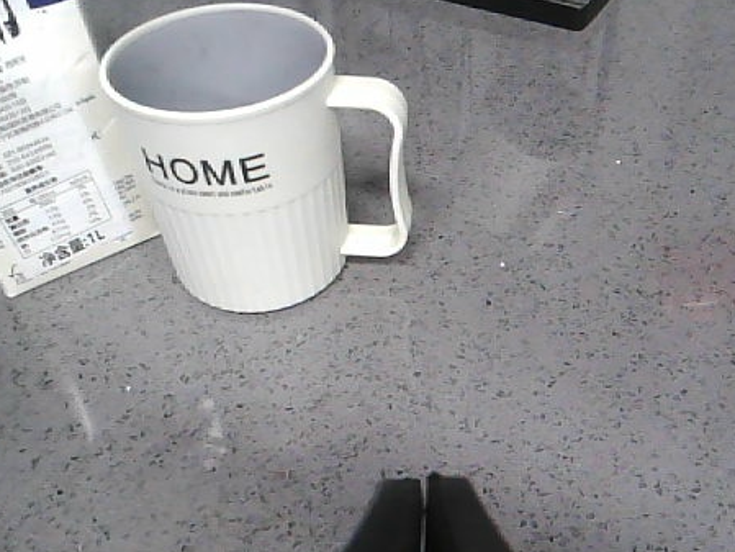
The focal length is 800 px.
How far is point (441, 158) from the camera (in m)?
0.406
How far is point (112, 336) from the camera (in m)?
0.328
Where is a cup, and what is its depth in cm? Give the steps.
Pixel: (226, 92)
Endpoints: (220, 6), (327, 284)
Size in pixels = sqrt((327 - 220)^2 + (284 - 6)^2) = 298 px
Physical size ≈ 11.8 cm
Distance = focal length * physical size / size in pixels = 800 * 11.8 / 298 = 31.7 cm
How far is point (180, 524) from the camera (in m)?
0.272
